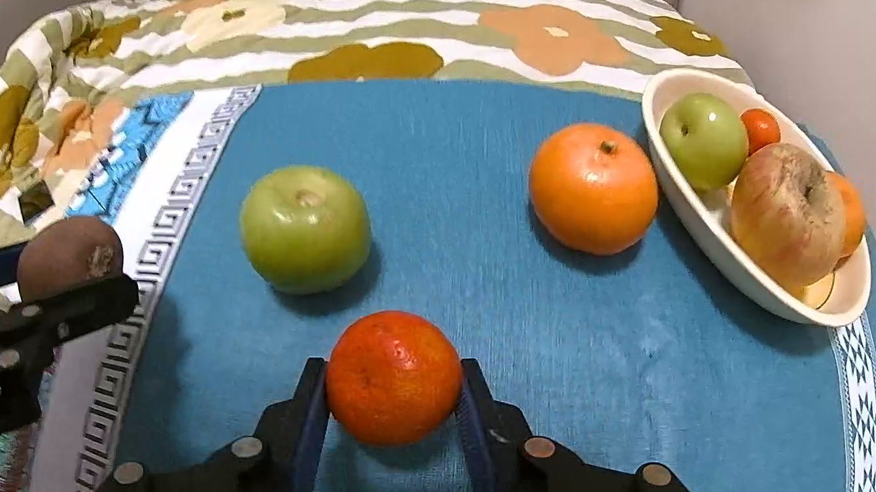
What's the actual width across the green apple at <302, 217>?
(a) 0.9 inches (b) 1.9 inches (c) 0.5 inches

b

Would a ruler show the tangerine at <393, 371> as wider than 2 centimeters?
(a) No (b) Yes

b

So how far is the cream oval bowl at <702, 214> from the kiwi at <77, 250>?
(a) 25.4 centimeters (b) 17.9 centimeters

a

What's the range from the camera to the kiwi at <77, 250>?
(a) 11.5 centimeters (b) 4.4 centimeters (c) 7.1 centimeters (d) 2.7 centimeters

a

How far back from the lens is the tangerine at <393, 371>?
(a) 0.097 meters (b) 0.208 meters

a

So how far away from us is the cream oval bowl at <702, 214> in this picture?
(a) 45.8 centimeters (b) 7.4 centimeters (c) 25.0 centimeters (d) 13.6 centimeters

d

